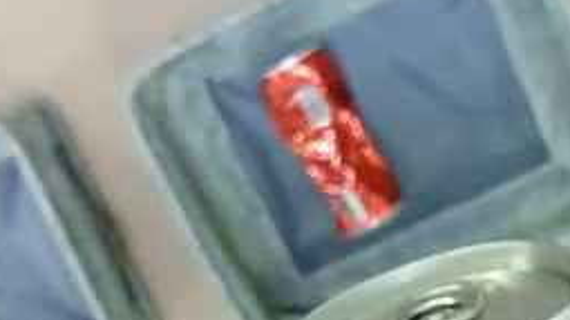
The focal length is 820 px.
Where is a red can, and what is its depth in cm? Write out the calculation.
Pixel: (307, 97)
Endpoints: (288, 59), (372, 228)
Apparent span = √((372 - 288)² + (228 - 59)²) = 189 px
True span ≈ 12.4 cm
Depth = focal length · true span / apparent span = 820 · 12.4 / 189 = 53.8 cm
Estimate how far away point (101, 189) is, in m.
0.600
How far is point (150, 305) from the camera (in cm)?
62.2
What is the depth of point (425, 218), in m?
0.599
